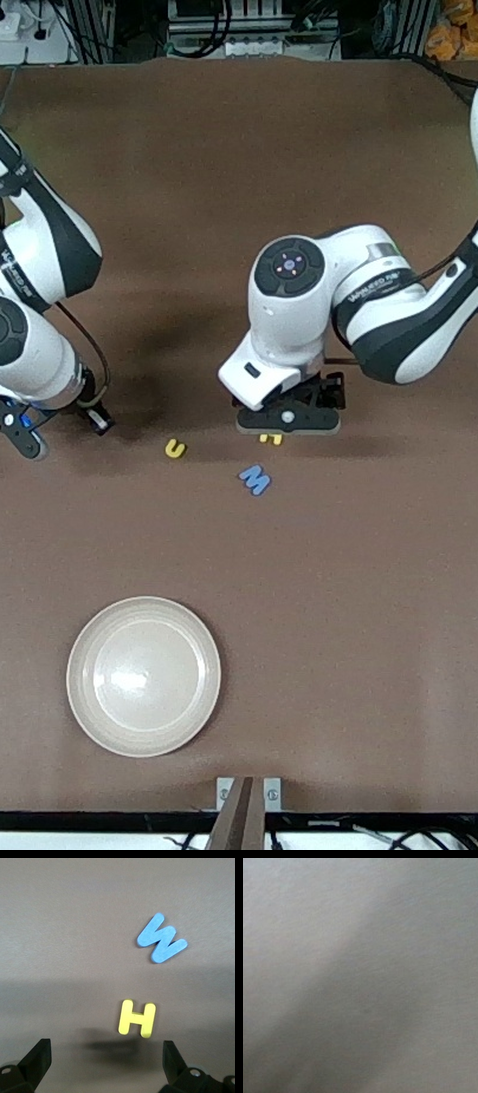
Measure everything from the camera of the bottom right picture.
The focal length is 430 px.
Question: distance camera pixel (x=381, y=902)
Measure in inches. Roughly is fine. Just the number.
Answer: 6

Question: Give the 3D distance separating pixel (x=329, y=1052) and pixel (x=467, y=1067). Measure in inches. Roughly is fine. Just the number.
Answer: 2

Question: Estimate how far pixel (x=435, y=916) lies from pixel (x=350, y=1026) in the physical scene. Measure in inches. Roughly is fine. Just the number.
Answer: 2

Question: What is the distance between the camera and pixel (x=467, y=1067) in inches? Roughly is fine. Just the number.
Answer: 6

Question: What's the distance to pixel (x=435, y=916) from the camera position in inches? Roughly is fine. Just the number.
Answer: 6

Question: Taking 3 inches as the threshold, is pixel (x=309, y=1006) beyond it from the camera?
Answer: yes

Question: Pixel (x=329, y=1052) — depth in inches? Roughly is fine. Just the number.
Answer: 6

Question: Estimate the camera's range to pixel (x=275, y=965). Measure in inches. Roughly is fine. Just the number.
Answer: 5

